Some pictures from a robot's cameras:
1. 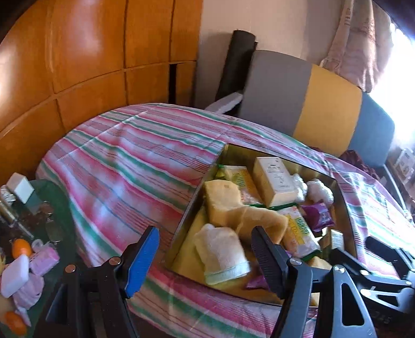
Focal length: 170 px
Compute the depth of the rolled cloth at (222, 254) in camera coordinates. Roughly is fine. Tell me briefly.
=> Looks like 17 centimetres.
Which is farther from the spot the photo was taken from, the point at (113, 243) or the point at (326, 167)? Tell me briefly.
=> Looks like the point at (326, 167).
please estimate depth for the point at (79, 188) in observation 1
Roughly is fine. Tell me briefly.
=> 26 centimetres from the camera.
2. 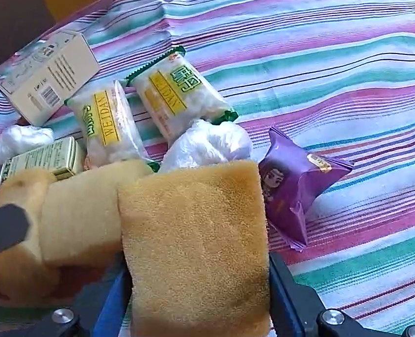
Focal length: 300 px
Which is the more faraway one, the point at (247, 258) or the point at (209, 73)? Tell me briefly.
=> the point at (209, 73)
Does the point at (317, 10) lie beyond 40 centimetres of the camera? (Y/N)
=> N
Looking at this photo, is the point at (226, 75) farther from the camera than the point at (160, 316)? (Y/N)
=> Y
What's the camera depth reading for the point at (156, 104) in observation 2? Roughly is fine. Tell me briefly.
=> About 22 centimetres from the camera.
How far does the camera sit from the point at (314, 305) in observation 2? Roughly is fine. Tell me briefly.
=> I'd say 8 centimetres.
